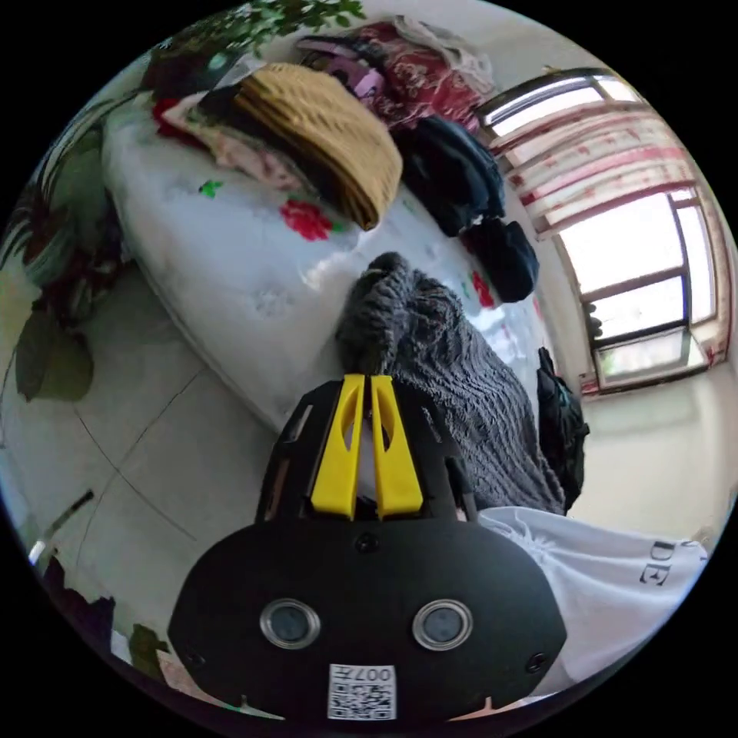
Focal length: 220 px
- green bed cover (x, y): Not found.
